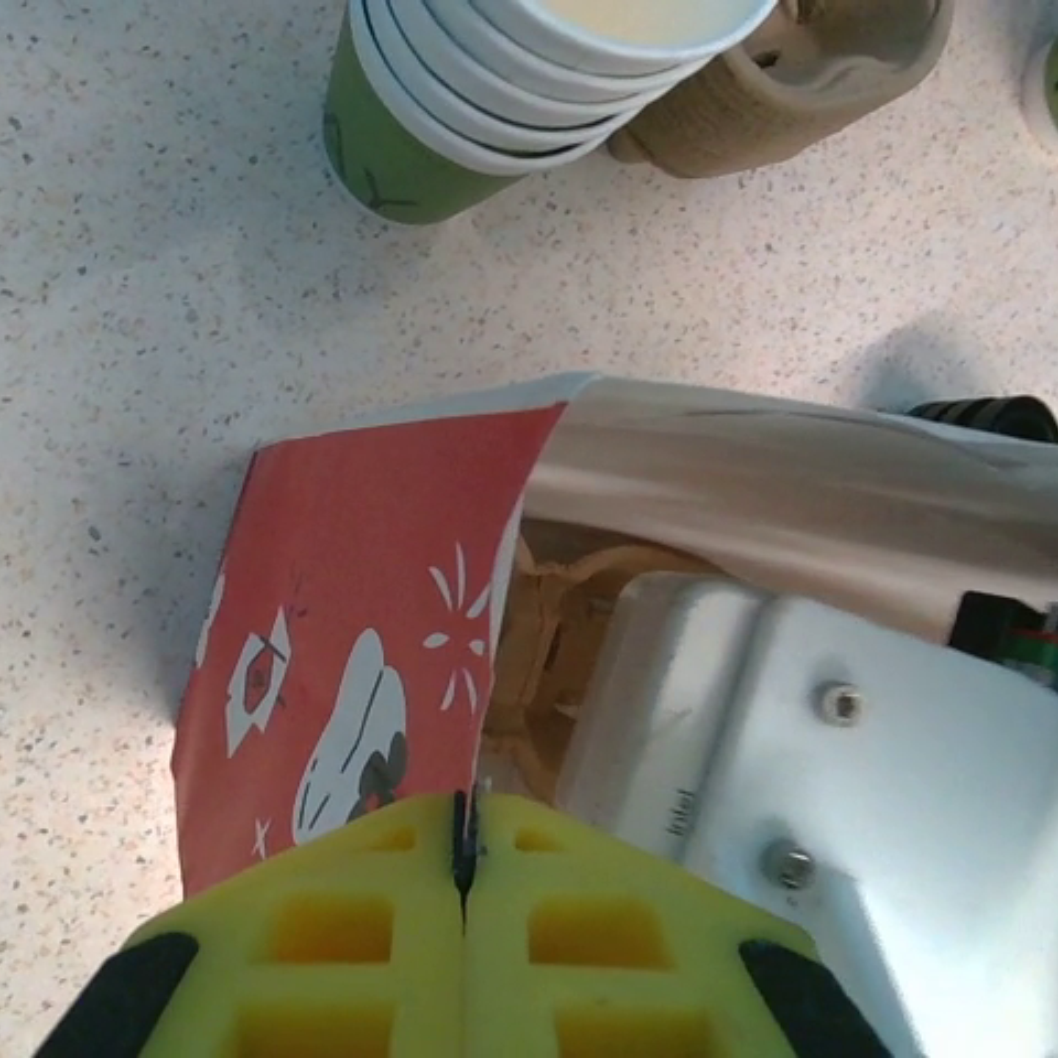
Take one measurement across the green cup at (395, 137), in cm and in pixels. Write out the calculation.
Real size ~ 6.0 cm
Endpoints: (331, 72), (466, 208)
Size in pixels = sqrt((466 - 331)**2 + (208 - 72)**2) = 192 px
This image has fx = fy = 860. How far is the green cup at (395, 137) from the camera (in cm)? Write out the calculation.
Depth = focal length * real size / size in pixels = 860 * 6.0 / 192 = 26.9 cm
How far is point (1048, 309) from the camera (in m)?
0.459
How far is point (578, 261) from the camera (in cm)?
36.3
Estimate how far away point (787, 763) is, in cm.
11.1
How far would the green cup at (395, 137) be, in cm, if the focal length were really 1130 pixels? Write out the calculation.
Depth = focal length * real size / size in pixels = 1130 * 6.0 / 192 = 35.3 cm
